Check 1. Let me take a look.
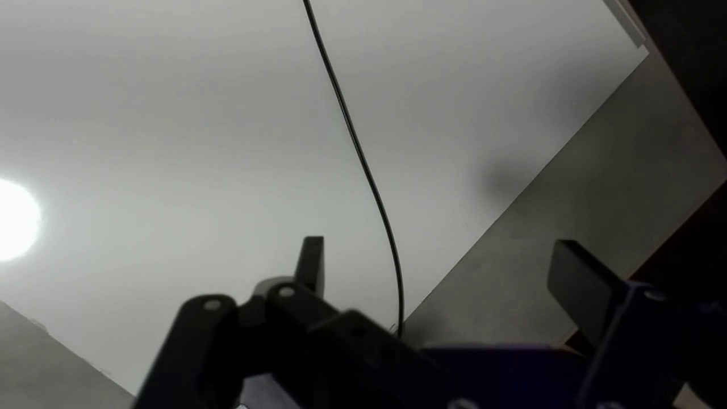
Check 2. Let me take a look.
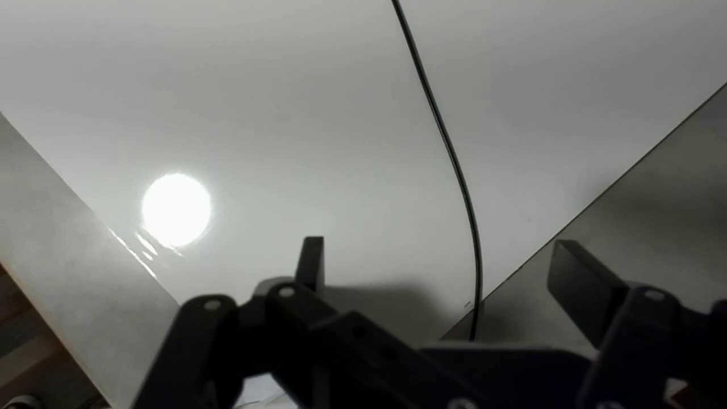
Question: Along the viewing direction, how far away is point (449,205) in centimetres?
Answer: approximately 36.7 centimetres

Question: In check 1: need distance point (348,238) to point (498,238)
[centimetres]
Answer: approximately 16.0 centimetres

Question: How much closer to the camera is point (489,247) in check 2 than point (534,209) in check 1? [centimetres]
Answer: 7.9 centimetres

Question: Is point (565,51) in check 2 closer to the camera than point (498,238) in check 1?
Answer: yep

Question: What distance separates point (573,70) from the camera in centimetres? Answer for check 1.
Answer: approximately 43.5 centimetres

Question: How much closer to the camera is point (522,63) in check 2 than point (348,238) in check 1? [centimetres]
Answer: 5.6 centimetres

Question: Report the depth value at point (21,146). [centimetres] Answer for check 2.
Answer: approximately 42.3 centimetres

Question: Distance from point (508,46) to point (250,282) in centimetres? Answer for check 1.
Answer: approximately 34.3 centimetres

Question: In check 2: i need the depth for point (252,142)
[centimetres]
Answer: approximately 38.8 centimetres

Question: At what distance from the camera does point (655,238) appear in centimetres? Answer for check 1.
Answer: approximately 47.8 centimetres

